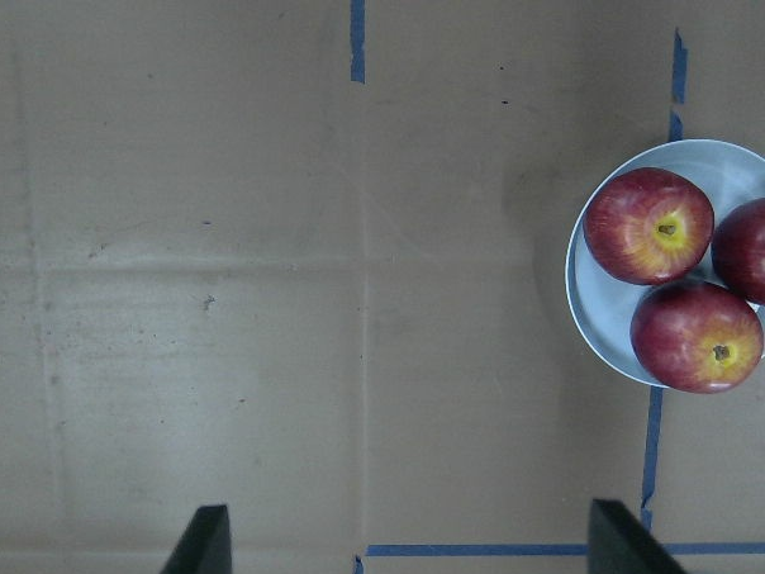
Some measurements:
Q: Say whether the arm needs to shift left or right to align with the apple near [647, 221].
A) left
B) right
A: B) right
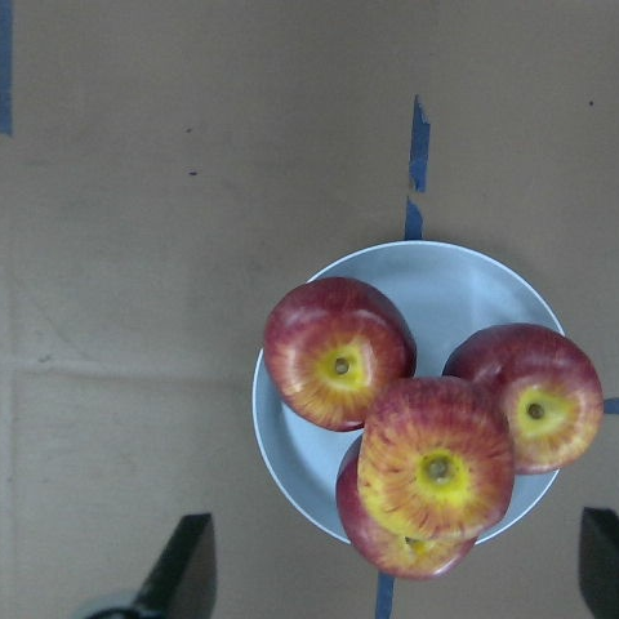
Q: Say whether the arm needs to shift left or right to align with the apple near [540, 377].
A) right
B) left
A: A) right
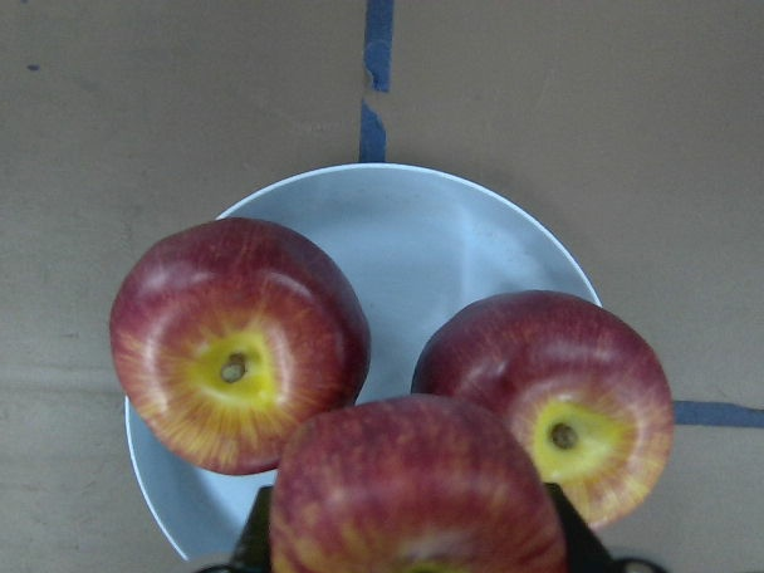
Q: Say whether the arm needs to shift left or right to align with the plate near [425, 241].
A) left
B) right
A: B) right
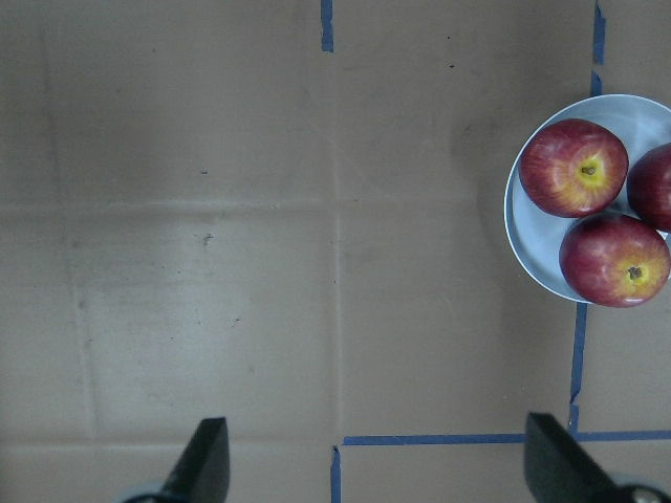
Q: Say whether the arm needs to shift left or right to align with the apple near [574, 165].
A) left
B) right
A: B) right
